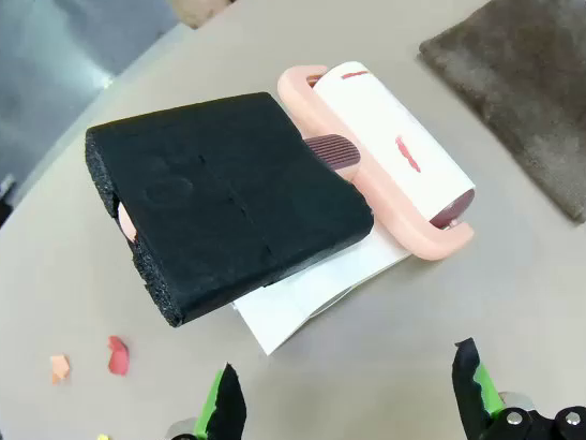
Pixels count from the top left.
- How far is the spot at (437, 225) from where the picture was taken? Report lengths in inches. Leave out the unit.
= 7.3
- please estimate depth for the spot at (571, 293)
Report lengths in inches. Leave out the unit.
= 8.0
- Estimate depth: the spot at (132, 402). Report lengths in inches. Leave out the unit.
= 10.0
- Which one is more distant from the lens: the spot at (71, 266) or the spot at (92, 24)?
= spot at (92, 24)
